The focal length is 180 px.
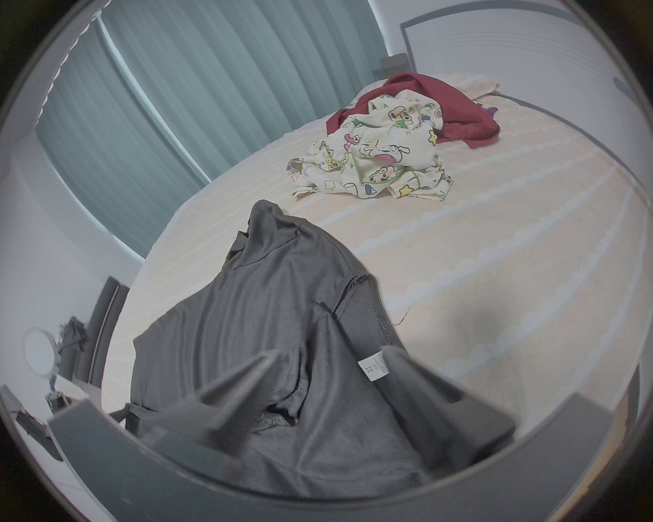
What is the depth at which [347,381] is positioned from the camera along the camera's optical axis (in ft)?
0.434

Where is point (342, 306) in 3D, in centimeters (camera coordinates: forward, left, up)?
(17.6, -1.7, -4.6)

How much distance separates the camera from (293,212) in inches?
12.65

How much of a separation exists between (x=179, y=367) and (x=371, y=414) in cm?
29.2

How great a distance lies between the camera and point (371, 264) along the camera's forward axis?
19.4cm

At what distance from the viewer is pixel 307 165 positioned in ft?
1.074

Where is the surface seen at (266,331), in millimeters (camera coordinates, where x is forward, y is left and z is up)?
(191, 69, -81)

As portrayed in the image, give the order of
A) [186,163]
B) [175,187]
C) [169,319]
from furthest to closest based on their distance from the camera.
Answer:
1. [175,187]
2. [186,163]
3. [169,319]

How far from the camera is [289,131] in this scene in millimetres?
1183

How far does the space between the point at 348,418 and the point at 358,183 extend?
27.3 centimetres

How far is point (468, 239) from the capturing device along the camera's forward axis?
16.1 cm

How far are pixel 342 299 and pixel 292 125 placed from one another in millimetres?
1493

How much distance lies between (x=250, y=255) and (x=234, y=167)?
1041 millimetres

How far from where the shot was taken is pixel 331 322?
168mm

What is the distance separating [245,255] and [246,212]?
19.5 centimetres

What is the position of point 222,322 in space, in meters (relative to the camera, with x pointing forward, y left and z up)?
(0.222, 0.147, -0.088)

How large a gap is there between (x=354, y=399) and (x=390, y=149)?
10.90 inches

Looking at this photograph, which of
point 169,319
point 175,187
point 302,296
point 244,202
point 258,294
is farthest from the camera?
point 175,187

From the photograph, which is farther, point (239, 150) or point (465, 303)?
point (239, 150)

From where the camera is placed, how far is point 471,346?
11.1 centimetres

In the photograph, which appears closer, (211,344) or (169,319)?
(211,344)

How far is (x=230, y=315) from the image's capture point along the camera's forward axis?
225 millimetres

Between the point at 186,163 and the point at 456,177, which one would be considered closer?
the point at 456,177
